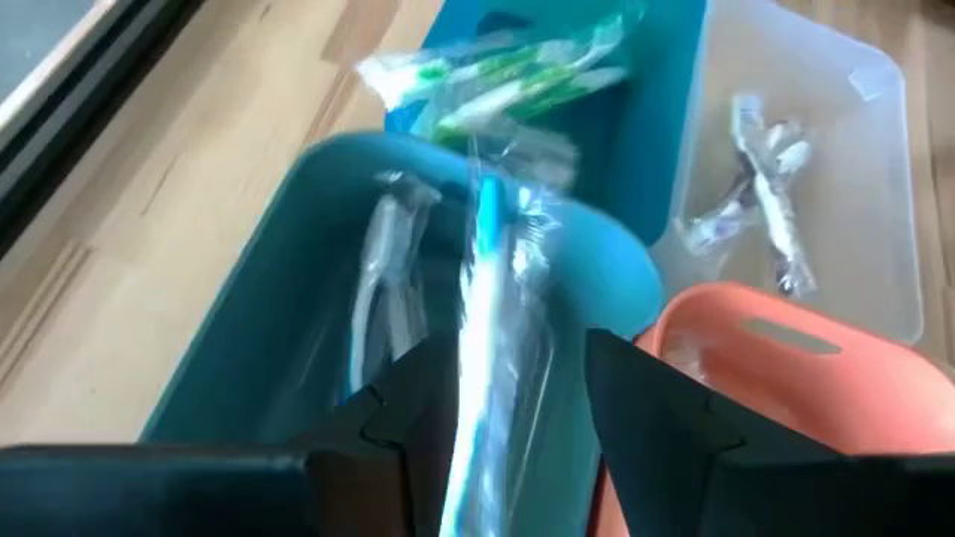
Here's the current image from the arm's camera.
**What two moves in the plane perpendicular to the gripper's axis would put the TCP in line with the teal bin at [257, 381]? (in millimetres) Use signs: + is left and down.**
95, 46

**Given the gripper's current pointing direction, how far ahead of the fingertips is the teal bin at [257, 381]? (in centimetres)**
6.0

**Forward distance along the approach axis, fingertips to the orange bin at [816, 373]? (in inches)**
3.8

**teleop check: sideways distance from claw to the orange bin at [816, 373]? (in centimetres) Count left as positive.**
-14.6

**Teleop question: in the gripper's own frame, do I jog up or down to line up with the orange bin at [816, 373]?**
down

